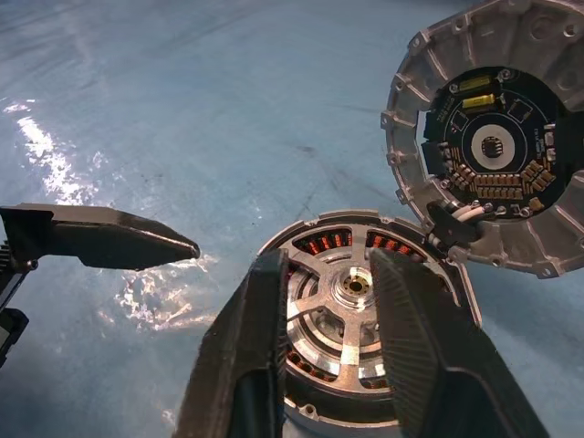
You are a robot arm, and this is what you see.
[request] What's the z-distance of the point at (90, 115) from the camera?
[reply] 34.5 centimetres
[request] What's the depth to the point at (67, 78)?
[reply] 41.2 centimetres
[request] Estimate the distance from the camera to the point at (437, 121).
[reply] 13.8 centimetres
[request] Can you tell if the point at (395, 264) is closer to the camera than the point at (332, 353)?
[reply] yep
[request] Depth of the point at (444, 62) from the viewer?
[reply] 12.1 centimetres
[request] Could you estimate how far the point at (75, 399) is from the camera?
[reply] 16.6 centimetres
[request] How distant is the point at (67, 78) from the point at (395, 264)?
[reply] 46.4 centimetres
